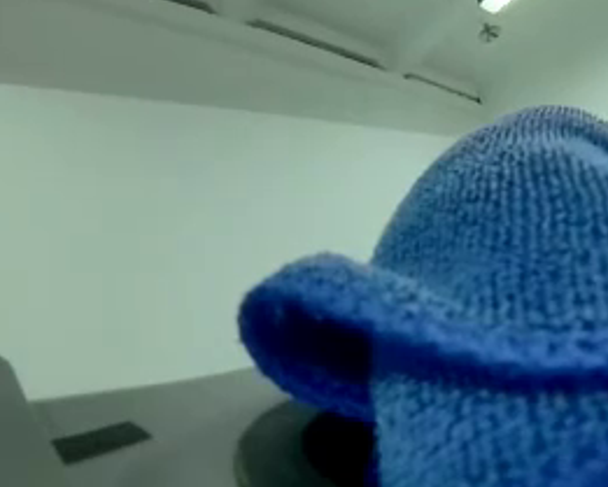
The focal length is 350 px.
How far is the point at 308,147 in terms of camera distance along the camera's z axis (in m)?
2.357

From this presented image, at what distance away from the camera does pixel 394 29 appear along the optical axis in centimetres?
272.2

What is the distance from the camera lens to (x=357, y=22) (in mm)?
2707

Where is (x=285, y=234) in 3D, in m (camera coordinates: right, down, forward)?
(-0.103, -0.050, 2.112)

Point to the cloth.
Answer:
[567,313]

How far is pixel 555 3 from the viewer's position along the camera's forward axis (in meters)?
1.962

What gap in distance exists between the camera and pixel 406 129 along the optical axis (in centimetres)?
288.6

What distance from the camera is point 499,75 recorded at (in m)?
3.012

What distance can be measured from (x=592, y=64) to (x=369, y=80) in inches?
81.16

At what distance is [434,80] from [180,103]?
2351 mm

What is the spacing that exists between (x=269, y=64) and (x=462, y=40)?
5.740ft

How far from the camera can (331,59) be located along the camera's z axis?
2777 mm

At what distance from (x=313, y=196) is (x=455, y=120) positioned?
6.219 feet

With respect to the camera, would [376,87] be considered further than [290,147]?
Yes

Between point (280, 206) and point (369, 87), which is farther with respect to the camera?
point (369, 87)

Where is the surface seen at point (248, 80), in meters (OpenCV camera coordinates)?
(-0.467, -1.126, 2.552)

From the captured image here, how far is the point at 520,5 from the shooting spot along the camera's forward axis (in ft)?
6.887
